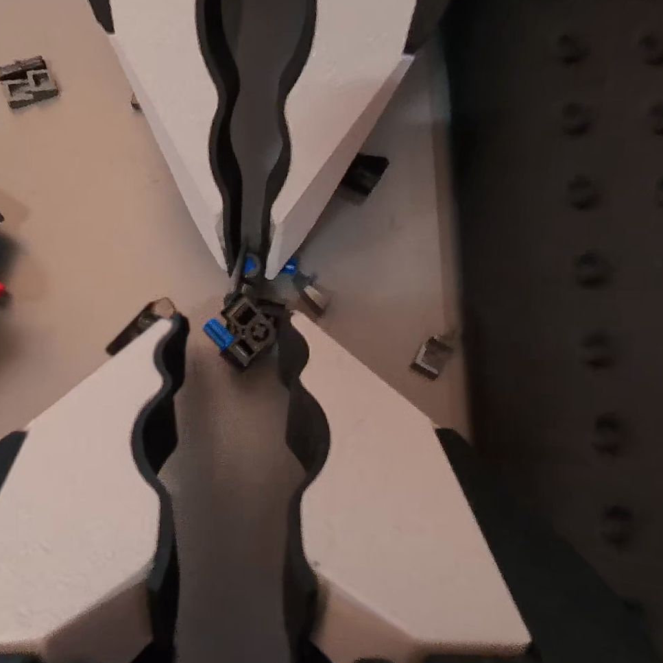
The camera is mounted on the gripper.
Operator: Identify the one closer to the camera: the spot at pixel (261, 57) or the spot at pixel (328, 126).
A: the spot at pixel (261, 57)
B: the spot at pixel (328, 126)
Robot: B
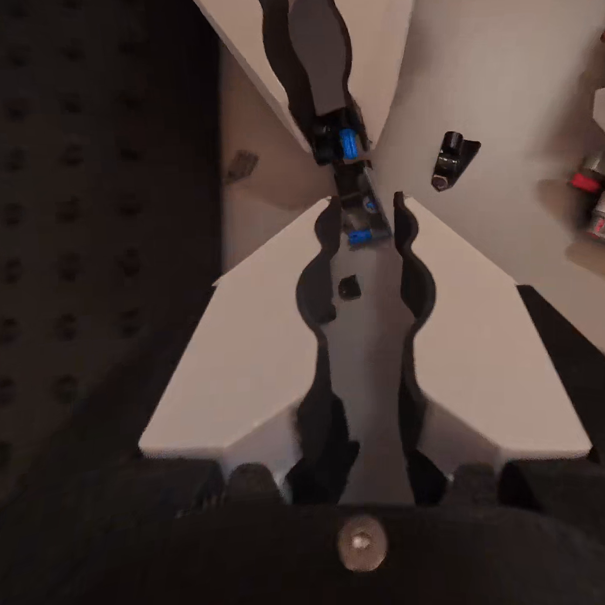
Operator: Identify the one closer to the camera: the spot at pixel (216, 21) or the spot at pixel (201, 402).
A: the spot at pixel (216, 21)
B: the spot at pixel (201, 402)
Robot: B
